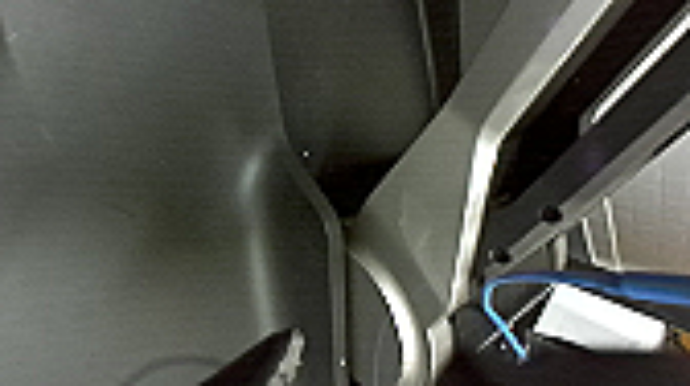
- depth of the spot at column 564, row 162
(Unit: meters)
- 0.151 m.
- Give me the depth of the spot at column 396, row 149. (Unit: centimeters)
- 34.1 cm.
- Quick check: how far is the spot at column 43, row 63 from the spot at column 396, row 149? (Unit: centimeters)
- 25.7 cm.
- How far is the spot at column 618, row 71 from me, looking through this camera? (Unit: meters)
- 0.204 m.
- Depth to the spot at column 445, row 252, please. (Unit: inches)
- 7.3 in.
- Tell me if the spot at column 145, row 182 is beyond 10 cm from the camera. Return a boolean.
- True
